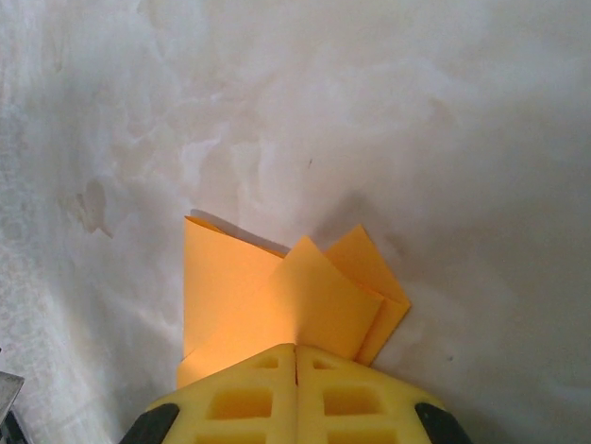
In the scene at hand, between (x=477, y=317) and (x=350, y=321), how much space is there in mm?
26

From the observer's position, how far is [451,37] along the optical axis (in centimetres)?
6.1

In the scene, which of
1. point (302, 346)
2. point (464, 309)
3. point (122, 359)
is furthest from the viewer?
point (122, 359)

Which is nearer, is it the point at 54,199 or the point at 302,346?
the point at 302,346

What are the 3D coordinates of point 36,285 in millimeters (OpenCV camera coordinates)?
(-205, 50, 289)

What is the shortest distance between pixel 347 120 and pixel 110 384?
0.20 m

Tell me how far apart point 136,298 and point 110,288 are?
28mm

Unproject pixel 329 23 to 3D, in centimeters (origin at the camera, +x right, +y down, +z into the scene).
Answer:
(0.7, -4.1, 7.7)

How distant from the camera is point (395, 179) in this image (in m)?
0.07

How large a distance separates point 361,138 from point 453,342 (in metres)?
0.04

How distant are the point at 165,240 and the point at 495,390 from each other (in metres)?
0.11

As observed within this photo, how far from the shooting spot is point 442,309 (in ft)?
0.22

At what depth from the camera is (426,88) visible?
0.213 feet

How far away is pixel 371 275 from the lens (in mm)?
77

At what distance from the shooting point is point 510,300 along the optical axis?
60mm

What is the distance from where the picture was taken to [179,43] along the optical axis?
114 mm

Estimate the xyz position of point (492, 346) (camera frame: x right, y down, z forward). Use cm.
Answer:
(3.4, 2.1, 6.3)

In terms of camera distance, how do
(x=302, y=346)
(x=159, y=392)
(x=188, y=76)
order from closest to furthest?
(x=302, y=346)
(x=188, y=76)
(x=159, y=392)

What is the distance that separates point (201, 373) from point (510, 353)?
10.4cm

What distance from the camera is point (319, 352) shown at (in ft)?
0.28

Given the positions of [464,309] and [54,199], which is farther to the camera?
[54,199]

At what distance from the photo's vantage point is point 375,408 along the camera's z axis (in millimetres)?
69

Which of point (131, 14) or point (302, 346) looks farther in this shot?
point (131, 14)
